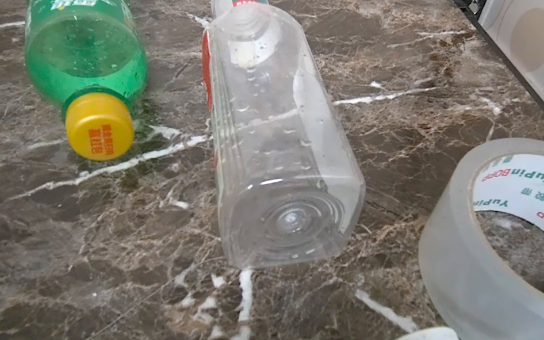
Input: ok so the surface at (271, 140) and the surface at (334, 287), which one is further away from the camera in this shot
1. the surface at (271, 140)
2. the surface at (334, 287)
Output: 2
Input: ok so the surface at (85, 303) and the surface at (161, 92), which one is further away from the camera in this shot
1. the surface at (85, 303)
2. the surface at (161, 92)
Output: 2
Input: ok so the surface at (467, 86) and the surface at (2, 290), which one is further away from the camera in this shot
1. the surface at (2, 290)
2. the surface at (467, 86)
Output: 2
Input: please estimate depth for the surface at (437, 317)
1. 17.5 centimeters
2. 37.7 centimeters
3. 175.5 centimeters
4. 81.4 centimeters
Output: 1
